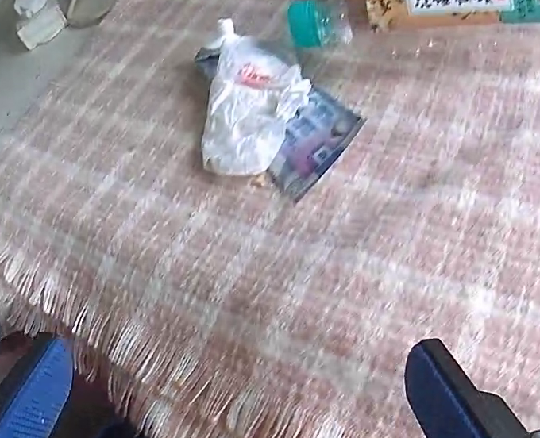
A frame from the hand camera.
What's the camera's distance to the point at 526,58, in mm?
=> 270 mm
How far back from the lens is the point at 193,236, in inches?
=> 10.8 in
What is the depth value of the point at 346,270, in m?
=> 0.226 m
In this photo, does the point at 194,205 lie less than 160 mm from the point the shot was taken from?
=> nope
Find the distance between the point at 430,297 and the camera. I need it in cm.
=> 20.6 cm
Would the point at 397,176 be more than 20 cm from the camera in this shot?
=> yep
